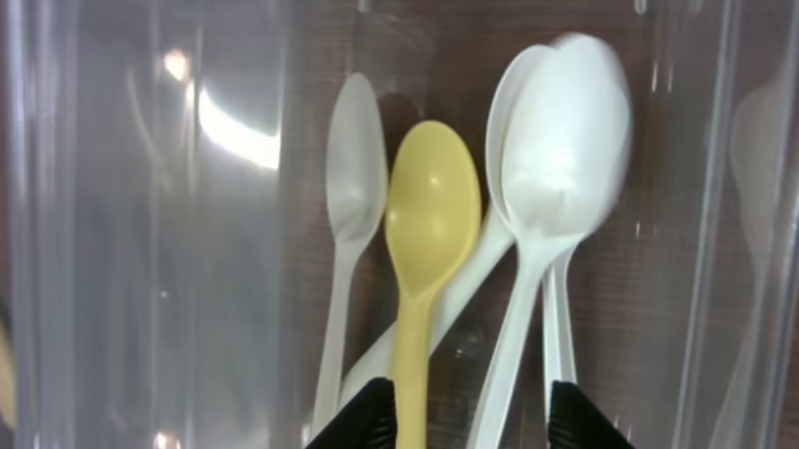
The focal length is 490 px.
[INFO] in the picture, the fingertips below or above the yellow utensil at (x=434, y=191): below
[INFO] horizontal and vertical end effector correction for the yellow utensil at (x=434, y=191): left 12 mm / up 14 mm
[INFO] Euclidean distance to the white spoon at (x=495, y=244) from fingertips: 71 mm
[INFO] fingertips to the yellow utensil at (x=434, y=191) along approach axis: 76 mm
